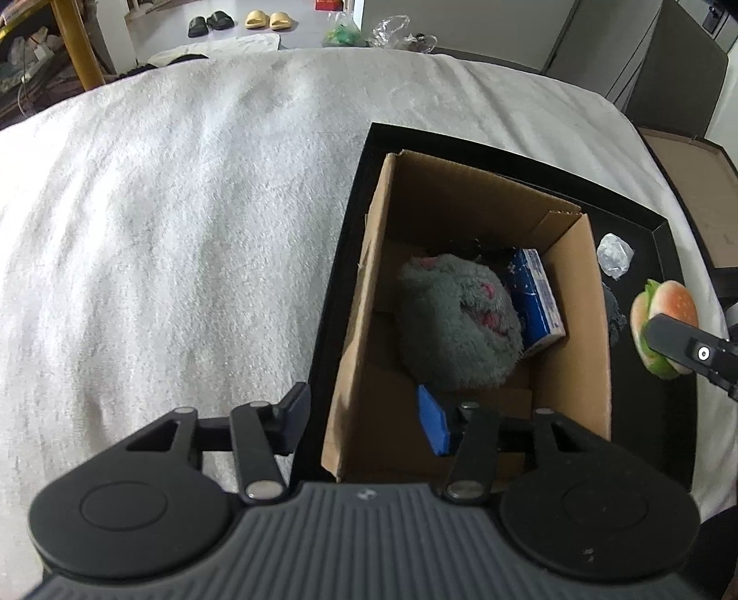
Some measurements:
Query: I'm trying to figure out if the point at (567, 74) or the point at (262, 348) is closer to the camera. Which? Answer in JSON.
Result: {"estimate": "point at (262, 348)"}
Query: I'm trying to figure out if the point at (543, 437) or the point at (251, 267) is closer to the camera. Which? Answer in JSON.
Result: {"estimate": "point at (543, 437)"}
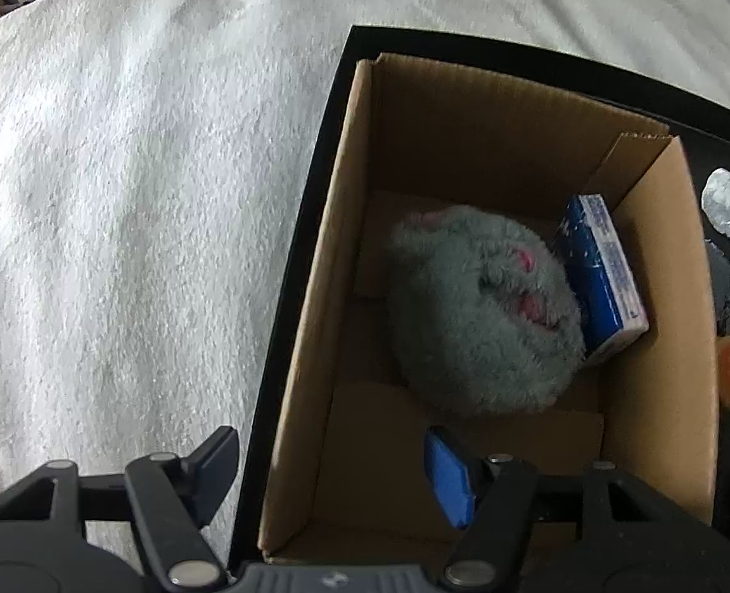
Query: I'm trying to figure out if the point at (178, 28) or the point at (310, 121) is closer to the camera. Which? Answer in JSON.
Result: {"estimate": "point at (310, 121)"}
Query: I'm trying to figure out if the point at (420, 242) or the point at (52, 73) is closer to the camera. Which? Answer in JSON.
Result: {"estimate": "point at (420, 242)"}
